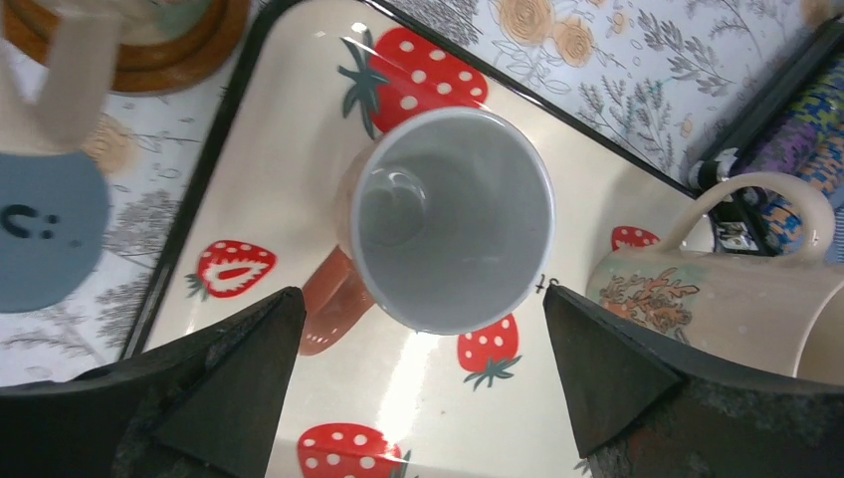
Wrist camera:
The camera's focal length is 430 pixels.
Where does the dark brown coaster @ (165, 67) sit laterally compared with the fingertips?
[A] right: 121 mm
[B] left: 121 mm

[B] left: 121 mm

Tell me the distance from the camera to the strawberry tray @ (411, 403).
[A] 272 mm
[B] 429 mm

[A] 272 mm

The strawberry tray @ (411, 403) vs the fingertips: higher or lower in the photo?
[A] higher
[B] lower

[B] lower

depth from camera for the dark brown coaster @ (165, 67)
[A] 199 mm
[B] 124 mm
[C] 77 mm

[A] 199 mm

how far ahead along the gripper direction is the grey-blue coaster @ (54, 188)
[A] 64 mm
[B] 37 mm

[A] 64 mm

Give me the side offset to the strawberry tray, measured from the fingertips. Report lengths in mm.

left: 8 mm

